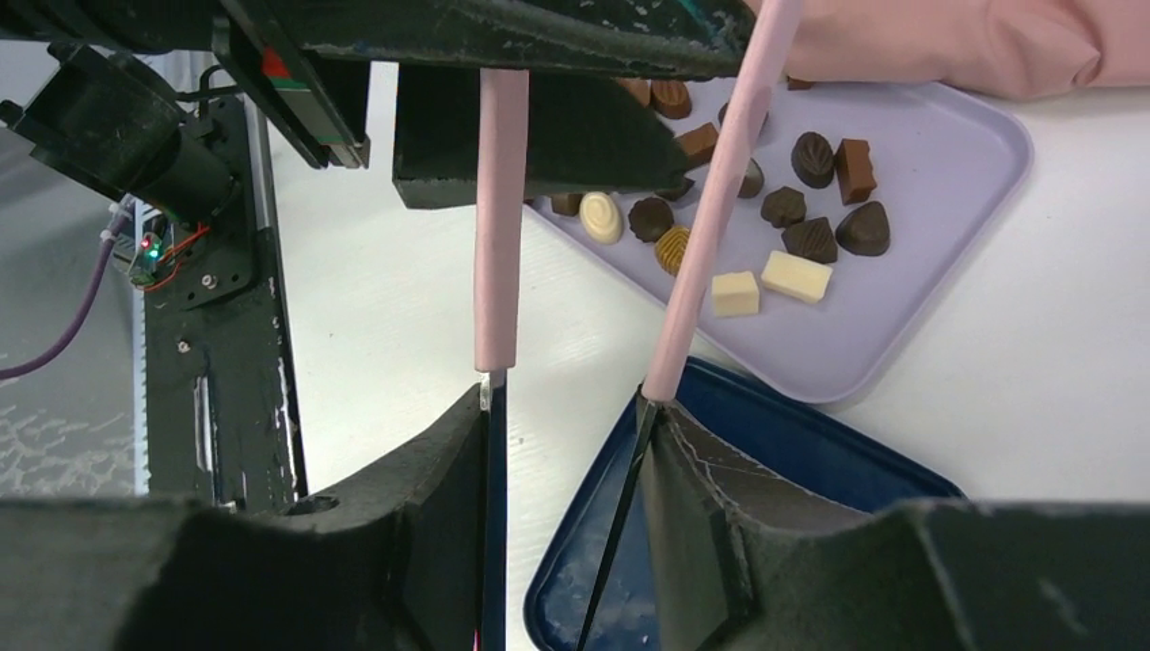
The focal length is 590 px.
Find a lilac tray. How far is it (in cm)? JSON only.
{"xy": [952, 152], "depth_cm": 35.9}
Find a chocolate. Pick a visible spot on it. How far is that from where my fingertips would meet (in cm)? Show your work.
Where the fingertips would meet: at (565, 393), depth ≈ 15.0 cm
Chocolate: at (864, 229), depth ≈ 34.1 cm
Forward = object depth - fingertip depth = 34.1 - 15.0 = 19.1 cm
Right of the fingertips ≈ 17.2 cm
Down from the fingertips ≈ -7.4 cm
Distance = sqrt(forward^2 + right^2 + down^2) = sqrt(19.1^2 + 17.2^2 + (-7.4)^2) = 26.7 cm
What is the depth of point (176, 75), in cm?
55.2
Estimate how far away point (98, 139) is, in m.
0.366
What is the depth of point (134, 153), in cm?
38.4
